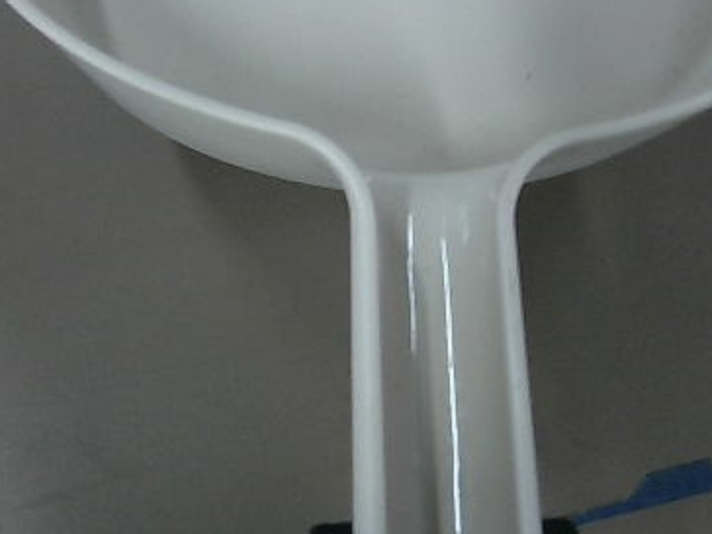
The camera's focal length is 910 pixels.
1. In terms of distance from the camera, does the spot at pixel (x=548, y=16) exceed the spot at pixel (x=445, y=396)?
yes
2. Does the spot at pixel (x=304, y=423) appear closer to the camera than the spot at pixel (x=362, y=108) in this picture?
no
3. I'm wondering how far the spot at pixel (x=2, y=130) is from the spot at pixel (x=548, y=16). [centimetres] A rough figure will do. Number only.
17
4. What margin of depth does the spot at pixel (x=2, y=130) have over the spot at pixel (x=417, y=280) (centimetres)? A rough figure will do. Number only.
12
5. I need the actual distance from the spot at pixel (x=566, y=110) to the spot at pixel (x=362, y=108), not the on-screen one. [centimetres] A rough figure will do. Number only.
5
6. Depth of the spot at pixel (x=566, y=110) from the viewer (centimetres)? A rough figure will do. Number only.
23
